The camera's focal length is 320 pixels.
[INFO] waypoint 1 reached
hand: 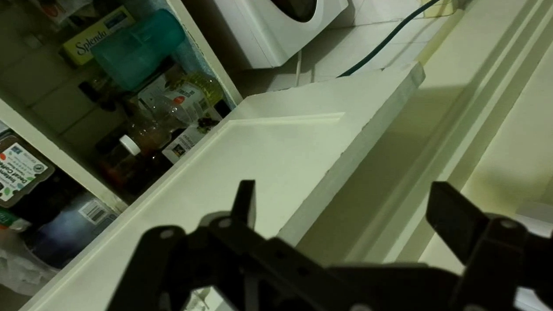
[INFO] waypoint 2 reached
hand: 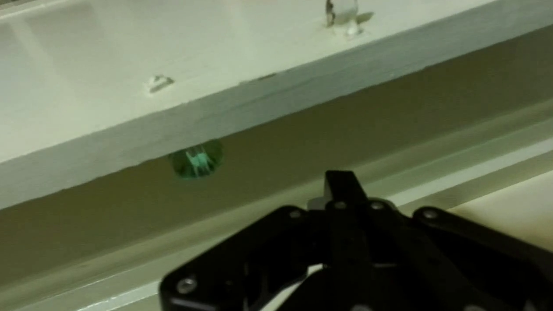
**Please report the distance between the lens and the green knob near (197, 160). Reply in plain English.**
Around 0.157 metres.

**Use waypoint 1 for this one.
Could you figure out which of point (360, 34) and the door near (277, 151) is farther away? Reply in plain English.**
Point (360, 34) is the farther one.

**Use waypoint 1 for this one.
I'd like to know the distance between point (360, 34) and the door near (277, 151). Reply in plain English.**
They're about 0.501 metres apart.

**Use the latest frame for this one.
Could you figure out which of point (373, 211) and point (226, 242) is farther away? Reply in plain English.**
Point (373, 211), by depth.

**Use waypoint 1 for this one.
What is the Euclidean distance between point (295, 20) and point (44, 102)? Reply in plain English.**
The distance is about 0.565 metres.

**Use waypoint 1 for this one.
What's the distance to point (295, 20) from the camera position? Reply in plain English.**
It's about 0.643 metres away.

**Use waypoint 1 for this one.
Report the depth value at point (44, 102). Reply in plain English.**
Depth: 0.701 metres.

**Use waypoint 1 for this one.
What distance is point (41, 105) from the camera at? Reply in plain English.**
0.699 metres.

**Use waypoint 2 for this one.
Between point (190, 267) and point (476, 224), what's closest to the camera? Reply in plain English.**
It looks like point (190, 267) is nearer.

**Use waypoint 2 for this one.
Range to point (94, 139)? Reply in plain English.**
The camera is 0.124 metres from point (94, 139).

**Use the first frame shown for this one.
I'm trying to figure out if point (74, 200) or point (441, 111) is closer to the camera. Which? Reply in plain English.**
I'd say point (441, 111).

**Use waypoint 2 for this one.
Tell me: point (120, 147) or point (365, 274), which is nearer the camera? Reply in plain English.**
That would be point (365, 274).

